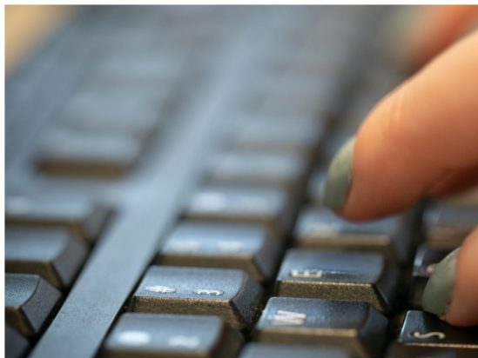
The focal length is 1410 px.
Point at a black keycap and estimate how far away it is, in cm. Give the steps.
Pixel: (175, 341)
Edges: (109, 334), (239, 348)
Size in pixels = sqrt((239 - 109)^2 + (348 - 334)^2) = 131 px
Real size: about 1.8 cm
Distance = focal length * real size / size in pixels = 1410 * 1.8 / 131 = 19.4 cm
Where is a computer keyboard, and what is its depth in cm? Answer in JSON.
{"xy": [239, 215], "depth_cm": 23.2}
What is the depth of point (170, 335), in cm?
19.1
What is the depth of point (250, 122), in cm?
26.7
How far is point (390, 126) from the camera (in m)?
0.21
